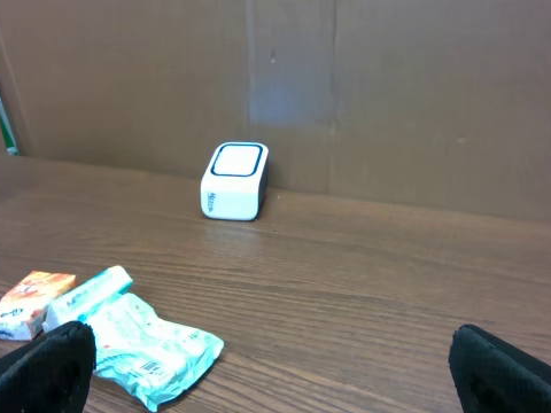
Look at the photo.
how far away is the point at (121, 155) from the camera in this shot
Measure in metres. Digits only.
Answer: 0.814
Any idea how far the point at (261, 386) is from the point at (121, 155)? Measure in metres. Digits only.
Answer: 0.661
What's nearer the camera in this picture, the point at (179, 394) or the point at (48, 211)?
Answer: point at (179, 394)
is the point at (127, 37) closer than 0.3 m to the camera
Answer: no
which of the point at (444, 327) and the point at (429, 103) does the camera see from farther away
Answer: point at (429, 103)
